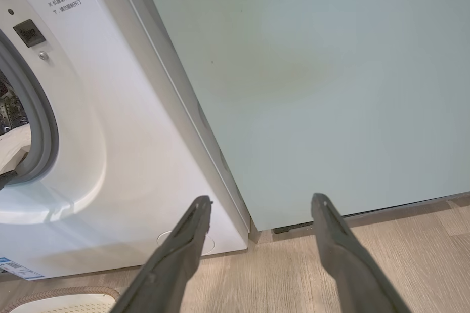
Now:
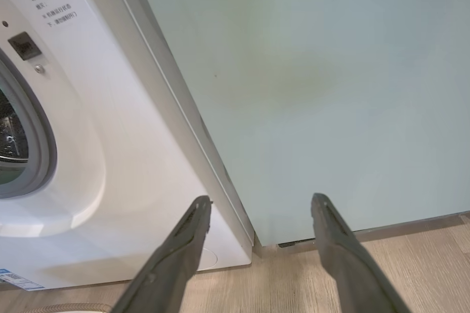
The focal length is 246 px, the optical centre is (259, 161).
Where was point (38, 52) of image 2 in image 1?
[42, 39]
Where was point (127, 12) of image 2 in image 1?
[129, 0]
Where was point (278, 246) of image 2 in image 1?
[273, 231]
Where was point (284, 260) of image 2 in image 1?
[279, 245]
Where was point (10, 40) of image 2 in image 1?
[15, 28]
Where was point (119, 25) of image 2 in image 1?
[121, 12]
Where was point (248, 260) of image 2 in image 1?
[244, 245]
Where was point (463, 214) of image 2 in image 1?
[449, 199]
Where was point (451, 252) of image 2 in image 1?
[437, 234]
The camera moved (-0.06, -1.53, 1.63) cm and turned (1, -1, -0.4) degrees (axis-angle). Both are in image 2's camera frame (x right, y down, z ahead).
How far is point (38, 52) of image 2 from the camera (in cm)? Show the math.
Same point in image 1: (42, 39)
Lens distortion: too large to triangulate
Depth ≈ 22.8 cm
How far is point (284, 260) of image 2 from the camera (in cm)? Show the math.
Same point in image 1: (279, 245)
Lens distortion: small
Without the rotation = (279, 245) rotated by (-1, 1, 0.4) degrees = (283, 250)
Parallax in y = 250 - 260 = -10 px
Pixels from centre = 250 - 161 = 89 px
Depth = (focal length × move down - pixels from centre × move ahead) / parallax = (246 × (-1.53) - 89 × 1.63) / (-10) = (-376.38 - 145.07) / (-10) = -521.45 / (-10) = 52.1 cm
